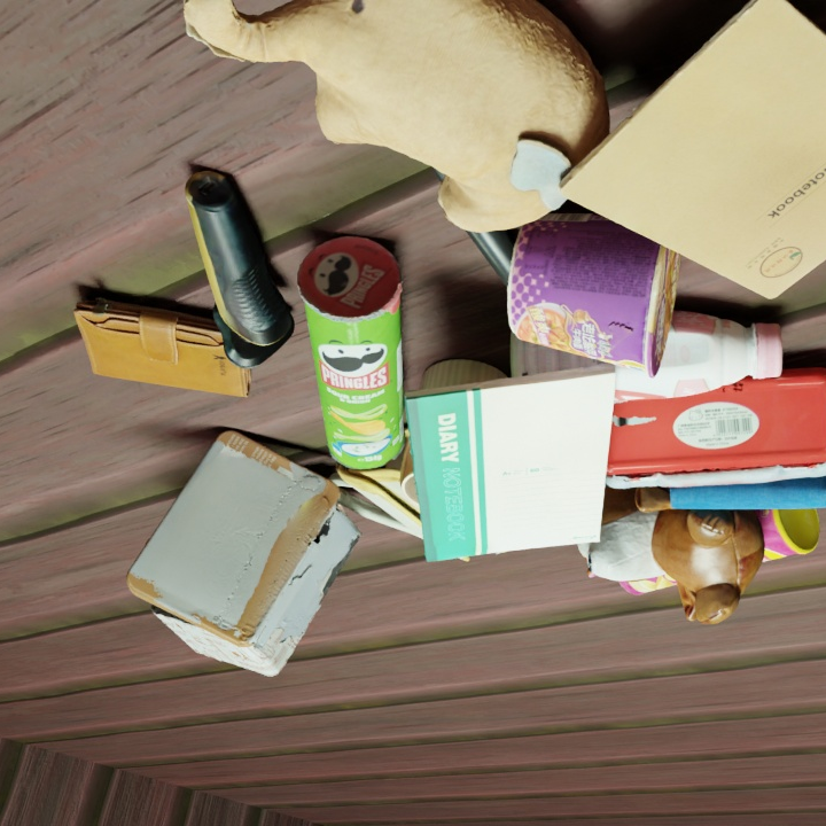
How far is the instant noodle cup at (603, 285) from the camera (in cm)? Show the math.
Opposite edges: (510, 265), (673, 309)
True size ≈ 11.1 cm
Size in the image = √((673 − 510)² + (309 − 265)²) = 169 px
Focal length ≈ 1050 px
Distance from the camera = focal length × true size ÷ size in the image = 1050 × 11.1 ÷ 169 = 69.0 cm
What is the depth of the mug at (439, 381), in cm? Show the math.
Opposite edges: (494, 366), (405, 495)
True size ≈ 13.2 cm
Size in the image = √((494 − 405)² + (495 − 366)²) = 157 px
Distance from the camera = focal length × true size ÷ size in the image = 1050 × 13.2 ÷ 157 = 88.3 cm
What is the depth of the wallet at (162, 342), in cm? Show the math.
Opposite edges: (84, 343), (249, 370)
True size ≈ 13.8 cm
Size in the image = √((249 − 84)² + (370 − 343)²) = 167 px
Distance from the camera = focal length × true size ÷ size in the image = 1050 × 13.8 ÷ 167 = 86.8 cm
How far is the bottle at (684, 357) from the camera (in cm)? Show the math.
Opposite edges: (510, 376), (780, 337)
True size ≈ 20.3 cm
Size in the image = √((780 − 510)² + (376 − 337)²) = 273 px
Distance from the camera = focal length × true size ÷ size in the image = 1050 × 20.3 ÷ 273 = 78.1 cm
